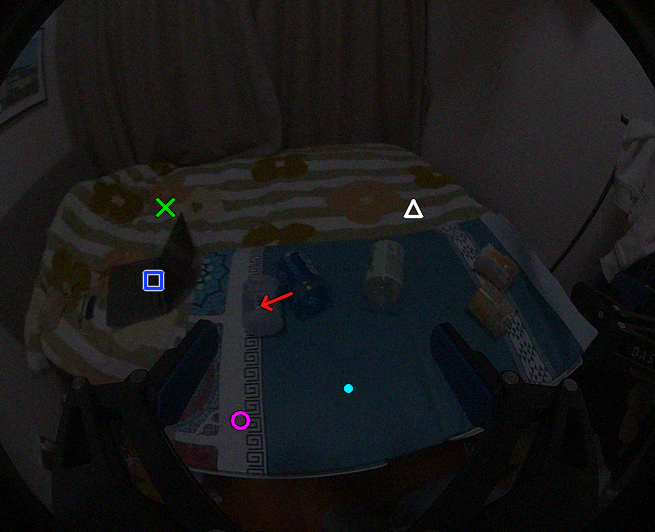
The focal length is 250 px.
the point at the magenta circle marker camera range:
26.4 centimeters
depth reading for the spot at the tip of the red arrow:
33.2 centimeters
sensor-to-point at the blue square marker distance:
68.4 centimeters
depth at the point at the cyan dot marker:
30.2 centimeters
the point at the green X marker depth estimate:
96.7 centimeters
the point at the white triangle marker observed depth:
91.0 centimeters
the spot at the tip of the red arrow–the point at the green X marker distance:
94.0 centimeters
